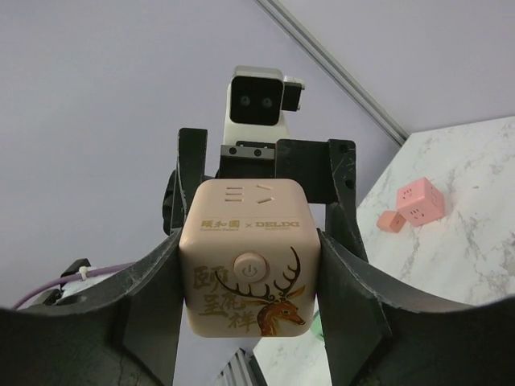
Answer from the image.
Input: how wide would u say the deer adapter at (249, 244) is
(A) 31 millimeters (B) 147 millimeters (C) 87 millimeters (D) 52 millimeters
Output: D
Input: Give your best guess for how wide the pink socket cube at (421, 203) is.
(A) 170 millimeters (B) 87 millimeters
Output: B
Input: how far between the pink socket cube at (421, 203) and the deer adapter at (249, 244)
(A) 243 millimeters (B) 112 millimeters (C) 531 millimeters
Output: C
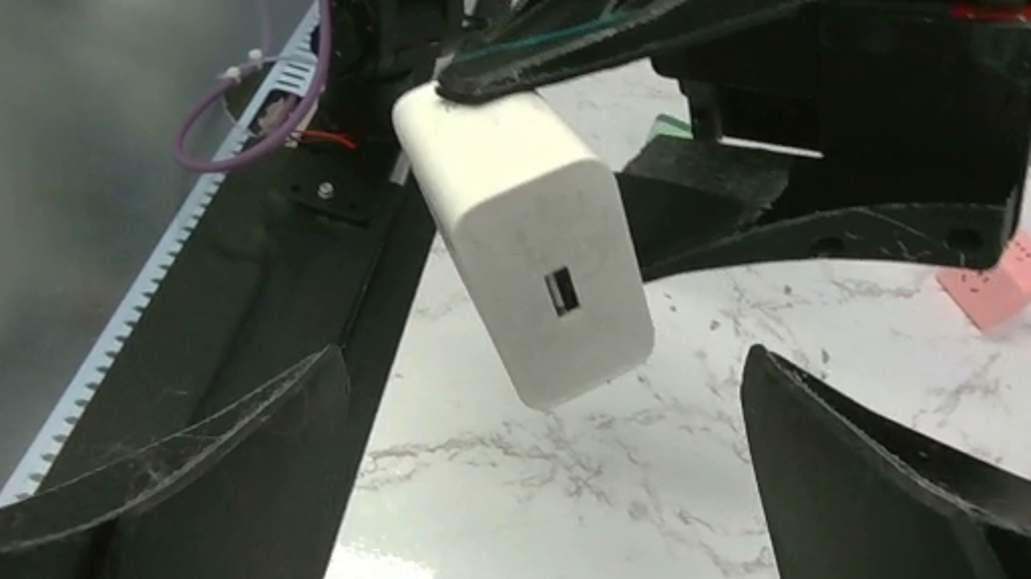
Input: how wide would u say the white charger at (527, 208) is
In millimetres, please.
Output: 32 millimeters
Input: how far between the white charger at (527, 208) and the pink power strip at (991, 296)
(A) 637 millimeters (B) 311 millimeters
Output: A
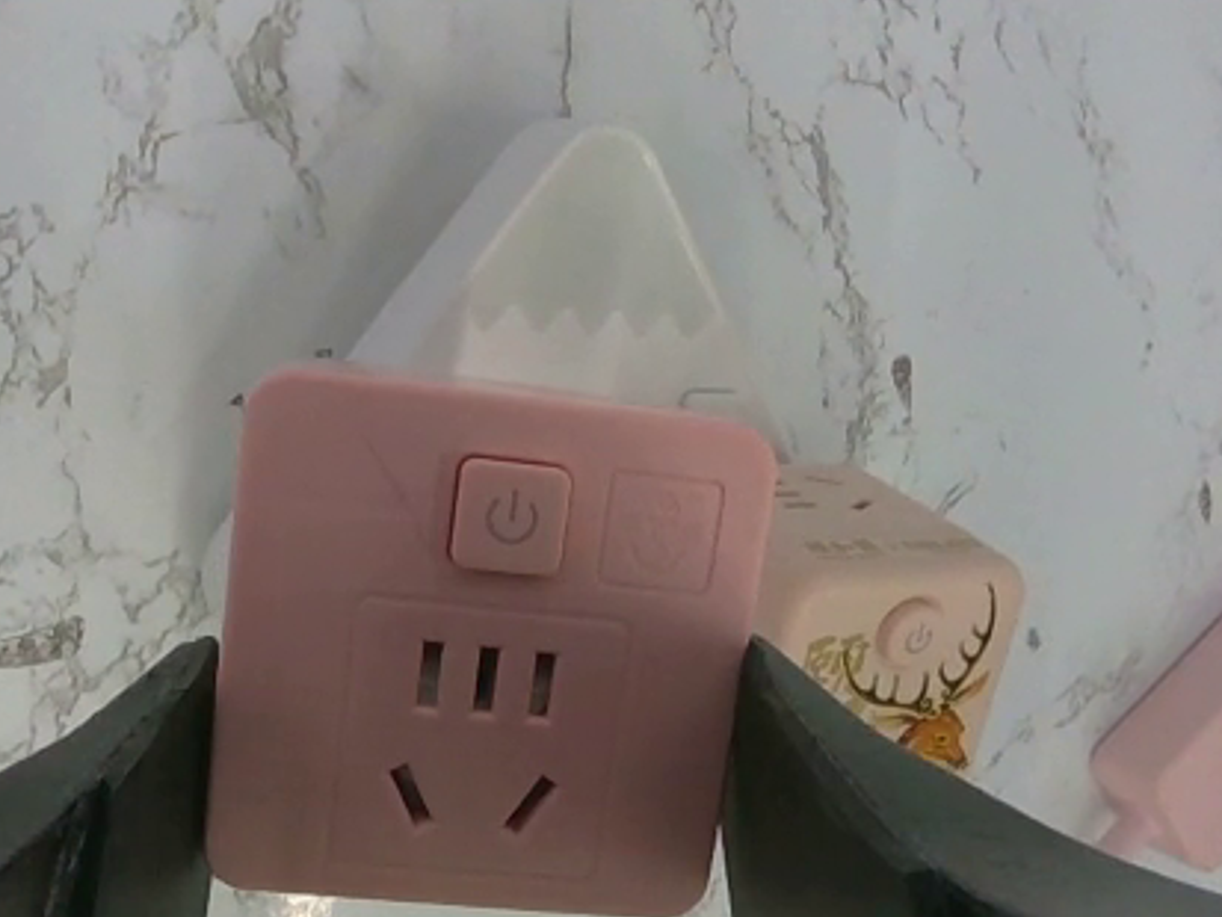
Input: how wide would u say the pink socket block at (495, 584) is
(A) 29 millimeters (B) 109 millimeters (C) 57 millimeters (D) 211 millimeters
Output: C
